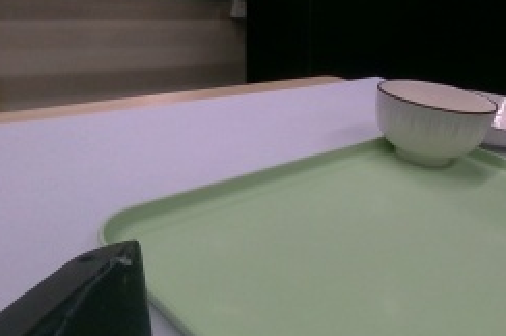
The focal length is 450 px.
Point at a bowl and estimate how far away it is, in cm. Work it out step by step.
Position in the image: (434, 117)
Edges: (379, 114), (484, 135)
Span in the image = sqrt((484 - 379)^2 + (135 - 114)^2) = 107 px
True span ≈ 9.8 cm
Depth = focal length * true span / span in the image = 450 * 9.8 / 107 = 41.2 cm
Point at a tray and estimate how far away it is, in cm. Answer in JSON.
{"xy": [368, 276], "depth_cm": 27.3}
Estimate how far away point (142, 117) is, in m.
0.467
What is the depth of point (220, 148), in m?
0.422
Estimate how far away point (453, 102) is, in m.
0.483
